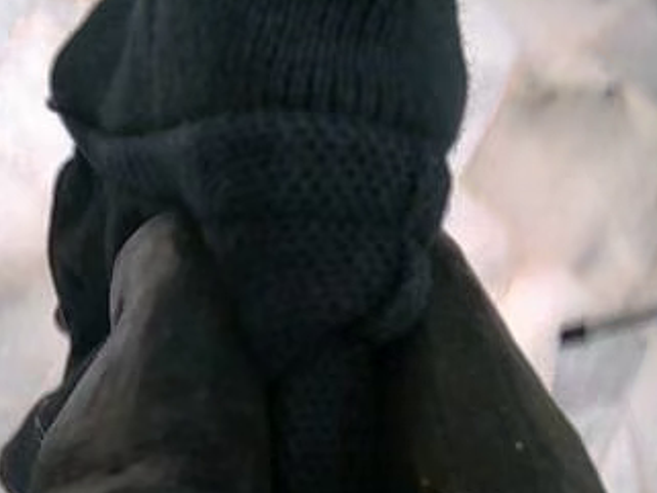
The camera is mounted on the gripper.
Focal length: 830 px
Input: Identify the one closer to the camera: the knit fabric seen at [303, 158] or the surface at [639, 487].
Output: The knit fabric seen at [303, 158]
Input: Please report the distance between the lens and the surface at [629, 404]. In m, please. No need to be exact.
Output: About 0.99 m
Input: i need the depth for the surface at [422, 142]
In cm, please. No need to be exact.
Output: About 7 cm
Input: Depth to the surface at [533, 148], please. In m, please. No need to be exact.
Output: About 1.05 m
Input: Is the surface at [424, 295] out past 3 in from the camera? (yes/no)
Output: No
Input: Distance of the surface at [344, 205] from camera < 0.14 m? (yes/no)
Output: Yes
